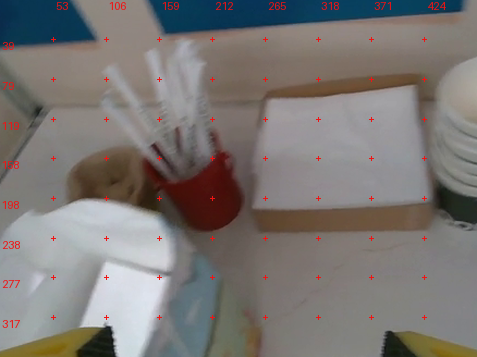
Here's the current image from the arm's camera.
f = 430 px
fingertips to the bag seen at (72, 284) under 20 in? yes
